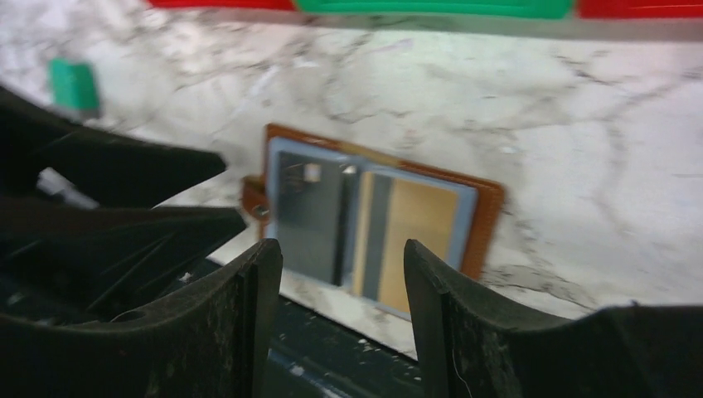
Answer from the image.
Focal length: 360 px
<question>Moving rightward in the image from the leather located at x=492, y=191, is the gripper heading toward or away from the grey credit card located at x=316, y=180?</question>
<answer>away from</answer>
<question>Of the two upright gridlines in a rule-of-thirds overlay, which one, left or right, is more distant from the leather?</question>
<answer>left</answer>
